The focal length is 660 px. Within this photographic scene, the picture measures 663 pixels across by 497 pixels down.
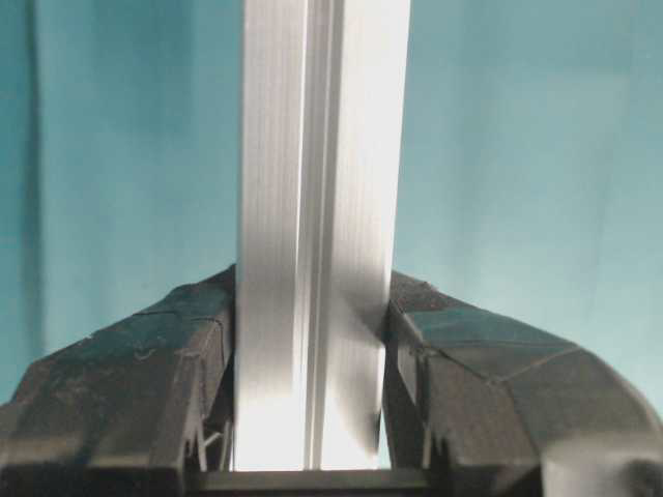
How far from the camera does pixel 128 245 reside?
41.3cm

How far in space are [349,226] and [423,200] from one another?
0.293 meters

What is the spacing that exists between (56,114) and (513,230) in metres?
0.288

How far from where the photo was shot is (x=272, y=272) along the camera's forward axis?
0.401ft

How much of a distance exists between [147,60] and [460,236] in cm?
21.8

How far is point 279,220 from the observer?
121mm

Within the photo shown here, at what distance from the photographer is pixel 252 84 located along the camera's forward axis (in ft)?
0.378

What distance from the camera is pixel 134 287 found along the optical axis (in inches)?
16.45

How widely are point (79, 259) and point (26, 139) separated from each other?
0.261 ft

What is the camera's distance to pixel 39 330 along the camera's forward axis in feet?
1.392

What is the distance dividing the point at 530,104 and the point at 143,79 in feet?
0.762

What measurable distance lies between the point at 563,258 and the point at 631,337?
72 mm

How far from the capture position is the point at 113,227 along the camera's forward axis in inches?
16.15

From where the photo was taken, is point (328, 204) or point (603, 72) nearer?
point (328, 204)

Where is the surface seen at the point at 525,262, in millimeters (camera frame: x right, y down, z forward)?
(130, 12, 416)

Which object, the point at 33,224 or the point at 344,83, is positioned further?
the point at 33,224

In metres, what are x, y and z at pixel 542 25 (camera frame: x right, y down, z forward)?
(0.131, -0.129, 0.388)

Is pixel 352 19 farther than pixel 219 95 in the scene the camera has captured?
No

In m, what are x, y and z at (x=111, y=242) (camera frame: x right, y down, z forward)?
(-0.130, -0.001, 0.412)

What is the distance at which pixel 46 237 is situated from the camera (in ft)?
1.351

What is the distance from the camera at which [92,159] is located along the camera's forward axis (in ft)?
1.318
